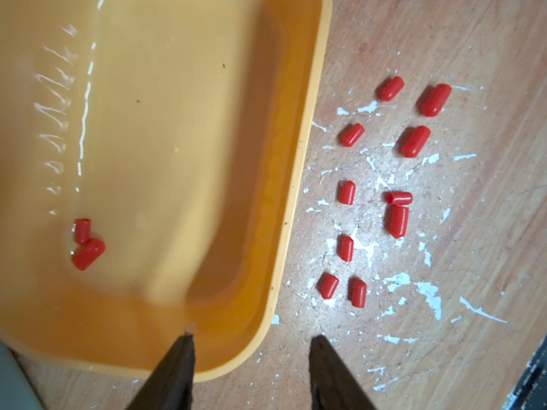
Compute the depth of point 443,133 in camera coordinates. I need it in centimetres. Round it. about 22 centimetres
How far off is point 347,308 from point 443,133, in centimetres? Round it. about 15 centimetres
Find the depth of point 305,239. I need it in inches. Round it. about 8 inches
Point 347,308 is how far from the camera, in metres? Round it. about 0.22 metres
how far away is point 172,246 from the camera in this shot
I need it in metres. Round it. about 0.19 metres
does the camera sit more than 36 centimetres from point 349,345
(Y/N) N
